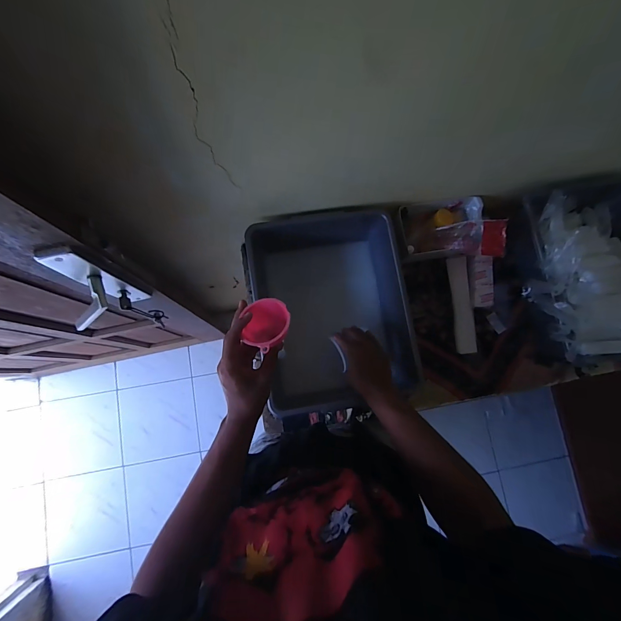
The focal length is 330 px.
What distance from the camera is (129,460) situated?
1.286m

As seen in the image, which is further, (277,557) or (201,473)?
(201,473)

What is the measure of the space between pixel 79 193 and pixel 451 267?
2.403 feet

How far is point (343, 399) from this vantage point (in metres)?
0.677

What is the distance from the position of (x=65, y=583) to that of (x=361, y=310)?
57.53 inches

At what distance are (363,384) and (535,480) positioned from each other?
4.117 ft

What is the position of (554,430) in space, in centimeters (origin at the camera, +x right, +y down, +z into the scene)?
(100.8, 49.7, 134.1)

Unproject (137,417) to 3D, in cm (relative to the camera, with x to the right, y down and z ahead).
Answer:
(-70.3, 43.6, 132.3)

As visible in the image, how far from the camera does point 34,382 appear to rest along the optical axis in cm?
129.1

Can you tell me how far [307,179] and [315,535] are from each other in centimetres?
60.5

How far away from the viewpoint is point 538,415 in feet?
4.453

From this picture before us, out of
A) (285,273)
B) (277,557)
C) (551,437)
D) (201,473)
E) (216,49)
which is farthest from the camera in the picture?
(551,437)

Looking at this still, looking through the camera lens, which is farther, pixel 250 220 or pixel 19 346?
pixel 19 346

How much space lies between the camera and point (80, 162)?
1.415ft

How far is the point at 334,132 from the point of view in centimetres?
64.6

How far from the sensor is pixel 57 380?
130.6 centimetres

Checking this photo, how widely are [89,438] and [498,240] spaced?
155.6 cm

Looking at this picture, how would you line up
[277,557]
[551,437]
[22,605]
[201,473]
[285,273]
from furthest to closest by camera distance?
[551,437]
[22,605]
[285,273]
[201,473]
[277,557]

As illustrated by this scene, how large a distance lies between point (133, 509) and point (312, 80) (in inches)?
59.47

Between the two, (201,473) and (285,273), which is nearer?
(201,473)

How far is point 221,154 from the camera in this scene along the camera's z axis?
60.3 cm

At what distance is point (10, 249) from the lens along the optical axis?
1.292 feet

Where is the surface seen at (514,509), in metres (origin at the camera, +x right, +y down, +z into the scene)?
(0.833, 0.816, 1.319)
